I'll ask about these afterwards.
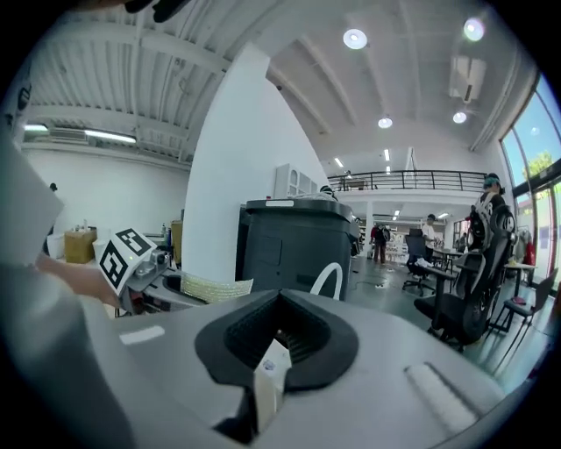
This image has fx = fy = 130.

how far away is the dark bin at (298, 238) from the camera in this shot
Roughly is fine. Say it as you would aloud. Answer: Fifty-two centimetres
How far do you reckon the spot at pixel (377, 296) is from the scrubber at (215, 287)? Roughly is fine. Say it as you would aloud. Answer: Two hundred twenty-nine centimetres
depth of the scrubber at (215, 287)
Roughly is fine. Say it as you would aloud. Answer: Eighteen centimetres
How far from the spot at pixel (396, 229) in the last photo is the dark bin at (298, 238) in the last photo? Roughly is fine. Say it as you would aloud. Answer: Five hundred fifty-three centimetres
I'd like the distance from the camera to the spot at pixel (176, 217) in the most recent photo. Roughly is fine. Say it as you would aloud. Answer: Two hundred ninety-one centimetres
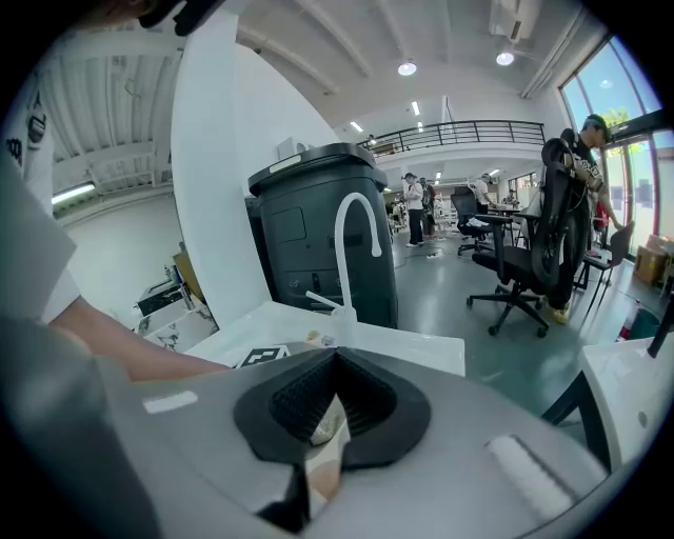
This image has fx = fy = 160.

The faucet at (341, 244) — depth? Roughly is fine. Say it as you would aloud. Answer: Twenty-seven centimetres
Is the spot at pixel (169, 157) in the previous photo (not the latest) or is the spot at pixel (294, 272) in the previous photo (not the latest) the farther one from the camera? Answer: The spot at pixel (169, 157) in the previous photo (not the latest)
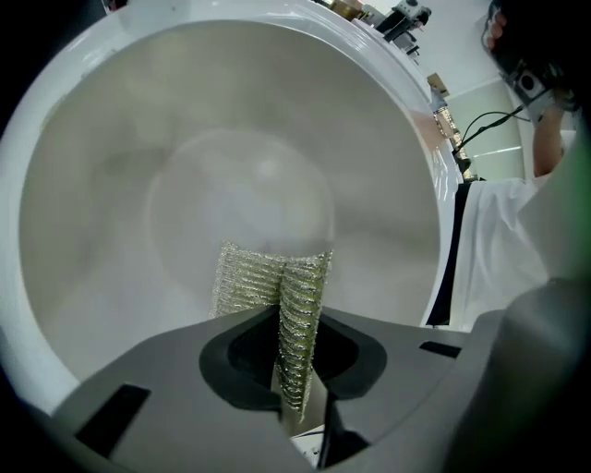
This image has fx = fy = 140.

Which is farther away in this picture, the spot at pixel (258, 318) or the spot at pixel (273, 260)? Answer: The spot at pixel (273, 260)
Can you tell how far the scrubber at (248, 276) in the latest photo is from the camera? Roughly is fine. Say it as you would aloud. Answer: Eleven centimetres
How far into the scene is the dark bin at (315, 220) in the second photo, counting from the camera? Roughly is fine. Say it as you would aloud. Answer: Fifty-five centimetres
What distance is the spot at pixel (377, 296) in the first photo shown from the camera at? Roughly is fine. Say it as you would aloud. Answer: One hundred fifty-eight centimetres
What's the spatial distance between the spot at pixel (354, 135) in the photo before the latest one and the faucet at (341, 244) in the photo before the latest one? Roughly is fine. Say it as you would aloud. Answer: Six hundred ten centimetres
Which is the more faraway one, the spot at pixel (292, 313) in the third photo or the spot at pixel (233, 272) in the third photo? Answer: The spot at pixel (233, 272) in the third photo
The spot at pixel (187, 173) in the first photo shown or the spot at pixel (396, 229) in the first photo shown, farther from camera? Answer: The spot at pixel (396, 229) in the first photo shown
